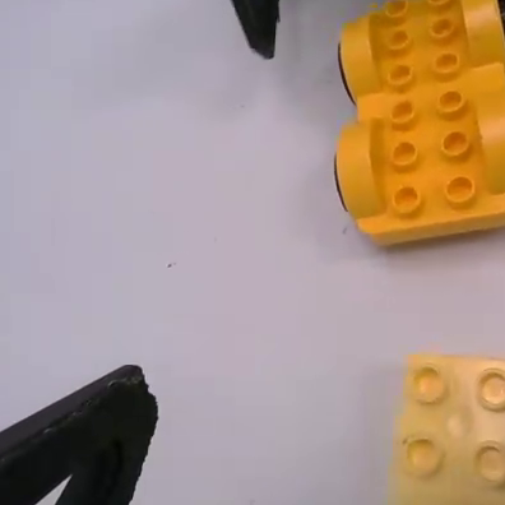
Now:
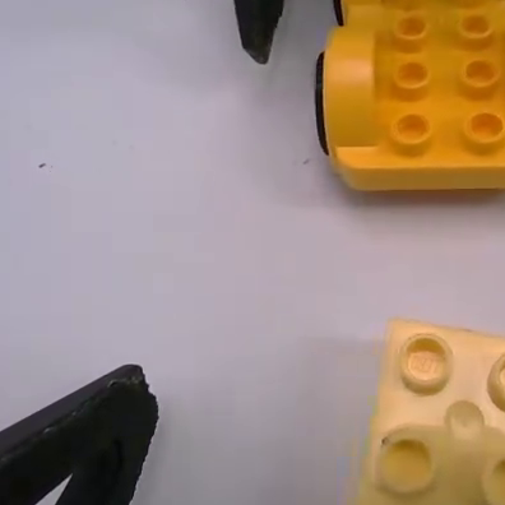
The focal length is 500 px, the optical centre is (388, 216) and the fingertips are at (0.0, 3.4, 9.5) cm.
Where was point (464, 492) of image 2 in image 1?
[462, 471]
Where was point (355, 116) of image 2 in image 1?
[364, 195]
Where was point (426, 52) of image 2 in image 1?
[416, 129]
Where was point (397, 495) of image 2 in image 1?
[416, 477]
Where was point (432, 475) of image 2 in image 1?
[438, 461]
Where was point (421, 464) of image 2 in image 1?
[433, 455]
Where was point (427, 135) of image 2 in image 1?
[418, 202]
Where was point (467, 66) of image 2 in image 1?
[444, 139]
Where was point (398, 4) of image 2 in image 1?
[393, 89]
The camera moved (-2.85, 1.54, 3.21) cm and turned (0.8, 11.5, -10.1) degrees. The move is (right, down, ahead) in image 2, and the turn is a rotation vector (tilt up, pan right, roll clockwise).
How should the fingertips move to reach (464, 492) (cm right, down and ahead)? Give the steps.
In image 1: (462, 471)
Lens distortion: small
Without the rotation = (462, 471) rotated by (-0.8, -11.5, 10.1) degrees = (315, 480)
Disparity in x = 315 - 464 = -149 px
Pixels from centre = 315 - 388 = -73 px
Depth = (focal length * move right - pixels from centre * move ahead) / disparity = (500 * (-2.85) - (-73) * 3.21) / (-149) = (-1425 - (-234.33)) / (-149) = -1190.67 / (-149) = 8.0 cm
Right of the camera = (x - centre x) * depth / focal length = (464 - 388) * 8.0 / 500 = 1.2 cm
Down from the camera = (y - centre y) * depth / focal length = (492 - 216) * 8.0 / 500 = 4.4 cm
Offset = (right, down, depth) - fingertips = (1.2, 4.4, 8.0) - (0.0, 3.4, 9.5) = (1.2, 1.0, -1.5) cm
Would the fingertips close on that exact spot? yes
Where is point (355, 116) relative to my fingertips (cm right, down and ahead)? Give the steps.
In image 1: (364, 195)
Lens distortion: small
Without the rotation = (364, 195) rotated by (-0.8, -11.5, 10.1) degrees = (265, 188)
Disparity in x = 265 - 355 = -90 px
Pixels from centre = 265 - 388 = -123 px
Depth = (focal length * move right - pixels from centre * move ahead) / disparity = (500 * (-2.85) - (-123) * 3.21) / (-90) = (-1425 - (-394.83)) / (-90) = -1030.17 / (-90) = 11.4 cm
Right of the camera = (x - centre x) * depth / focal length = (355 - 388) * 11.4 / 500 = -0.8 cm
Down from the camera = (y - centre y) * depth / focal length = (116 - 216) * 11.4 / 500 = -2.3 cm
Offset = (right, down, depth) - fingertips = (-0.8, -2.3, 11.4) - (0.0, 3.4, 9.5) = (-0.8, -5.7, 1.9) cm
Would the fingertips close on that exact spot? no
